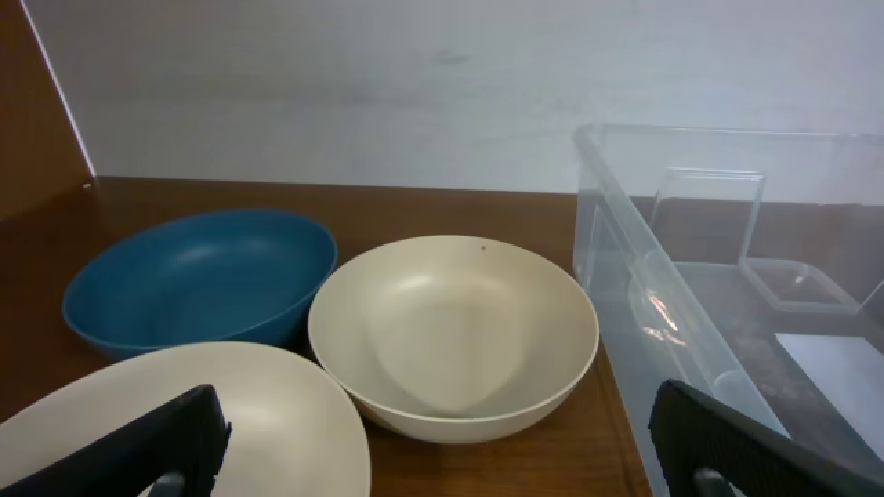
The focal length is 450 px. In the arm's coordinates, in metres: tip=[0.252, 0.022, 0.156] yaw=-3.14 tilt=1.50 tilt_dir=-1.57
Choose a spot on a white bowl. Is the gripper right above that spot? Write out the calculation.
White bowl: at (452, 323)
Spot straight below the gripper: below the image
Gap right in the image ≈ 0.010 m
Gap up in the image ≈ 0.226 m
Image right, in the arm's axes = (cos(yaw), sin(yaw)) = (cos(-3.14), sin(-3.14)) = (-1.000, -0.002)
Image up, in the arm's axes = (-sin(yaw), cos(yaw)) = (0.002, -1.000)
Move = gap right * image right + gap up * image up = 0.010 * (-1.000, -0.002) + 0.226 * (0.002, -1.000) = (-0.010, -0.226) m
Goal = tip + move = (0.252, 0.022) + (-0.010, -0.226) = (0.242, -0.204) m
Distance to move = sqrt((-0.010)^2 + (-0.226)^2) = 0.226 m
Lined up (within 0.02 m)? 0.226 >= 0.02, so no
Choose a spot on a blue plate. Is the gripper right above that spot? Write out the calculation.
Blue plate: at (213, 278)
Spot straight below the gripper: below the image
Gap right in the image ≈ -0.218 m
Gap up in the image ≈ 0.288 m
Image right, in the arm's axes = (cos(yaw), sin(yaw)) = (cos(-3.14), sin(-3.14)) = (-1.000, -0.002)
Image up, in the arm's axes = (-sin(yaw), cos(yaw)) = (0.002, -1.000)
Move = gap right * image right + gap up * image up = -0.218 * (-1.000, -0.002) + 0.288 * (0.002, -1.000) = (0.219, -0.288) m
Goal = tip + move = (0.252, 0.022) + (0.219, -0.288) = (0.471, -0.266) m
Distance to move = sqrt(0.219^2 + (-0.288)^2) = 0.362 m
Lined up (within 0.02 m)? 0.362 >= 0.02, so no
